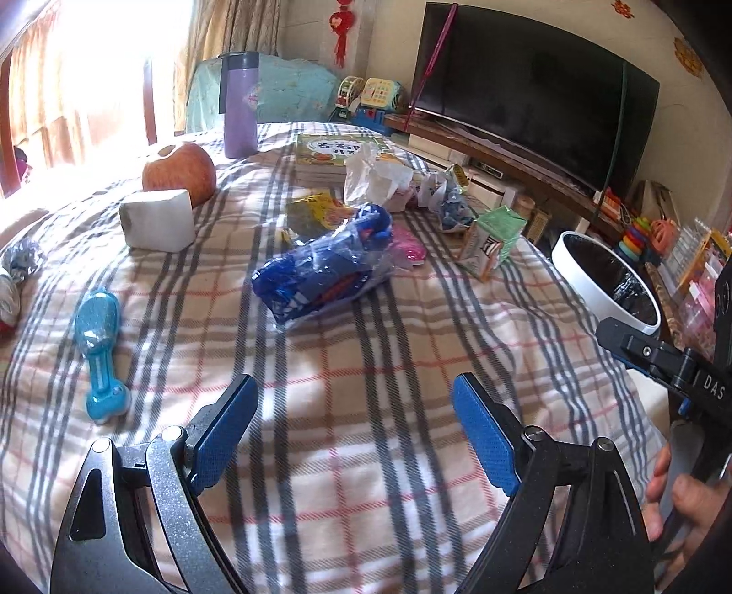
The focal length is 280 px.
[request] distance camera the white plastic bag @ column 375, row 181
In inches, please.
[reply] The white plastic bag @ column 375, row 181 sits about 9.7 inches away.
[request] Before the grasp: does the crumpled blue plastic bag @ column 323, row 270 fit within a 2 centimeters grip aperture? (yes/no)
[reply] no
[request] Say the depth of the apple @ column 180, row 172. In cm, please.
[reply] Somewhere near 24.2 centimeters.
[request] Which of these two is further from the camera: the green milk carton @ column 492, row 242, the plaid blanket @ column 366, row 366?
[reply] That would be the green milk carton.
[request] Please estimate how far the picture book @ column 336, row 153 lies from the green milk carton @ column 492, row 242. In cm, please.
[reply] I get 27.2 centimeters.
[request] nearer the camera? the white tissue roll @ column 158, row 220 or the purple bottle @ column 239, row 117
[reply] Should be the white tissue roll.
